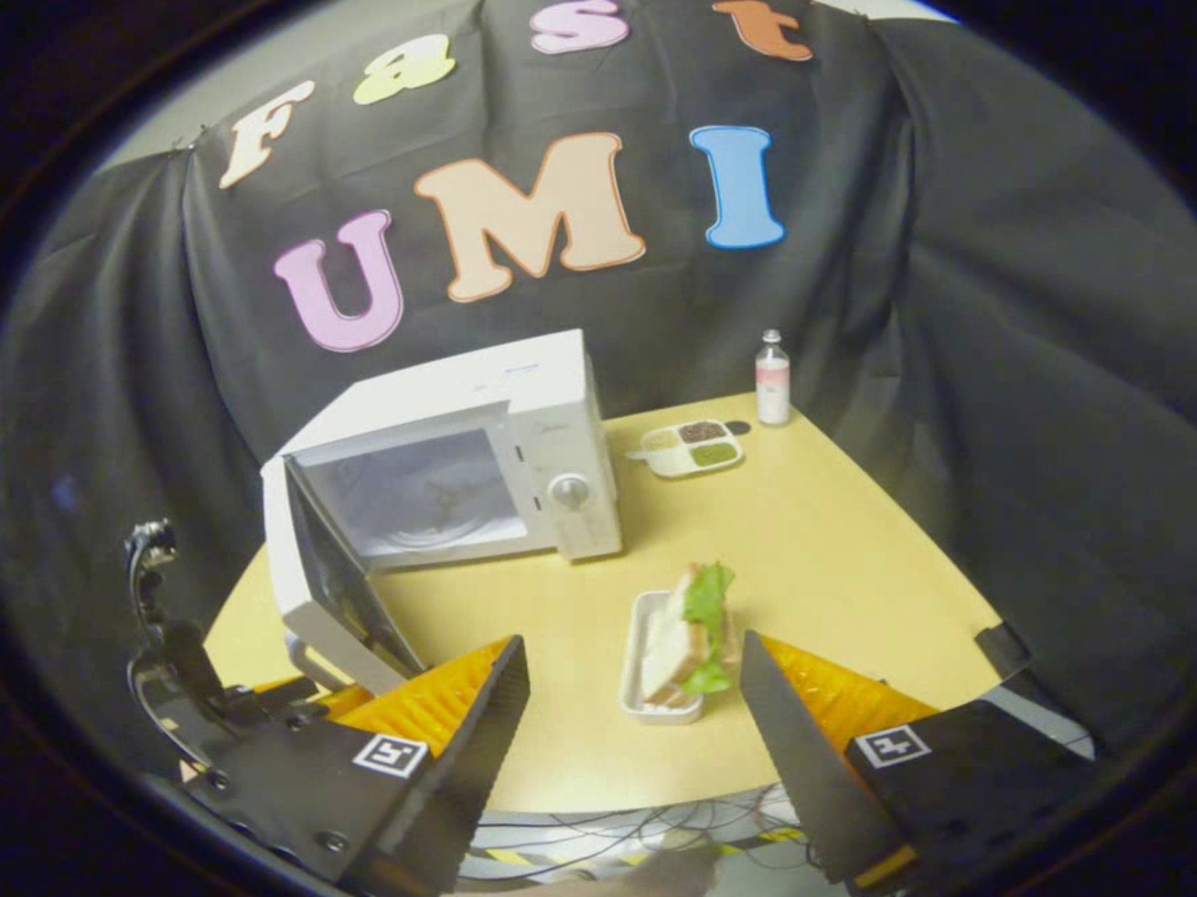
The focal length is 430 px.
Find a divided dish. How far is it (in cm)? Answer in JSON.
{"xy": [685, 447], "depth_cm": 73.5}
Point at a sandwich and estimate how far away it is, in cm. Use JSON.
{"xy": [687, 629], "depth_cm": 30.6}
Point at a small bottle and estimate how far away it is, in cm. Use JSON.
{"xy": [770, 378], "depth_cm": 71.1}
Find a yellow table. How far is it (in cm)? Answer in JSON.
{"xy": [843, 563], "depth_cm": 46.3}
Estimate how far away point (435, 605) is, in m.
0.514
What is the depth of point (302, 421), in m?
0.787
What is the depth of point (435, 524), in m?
0.590
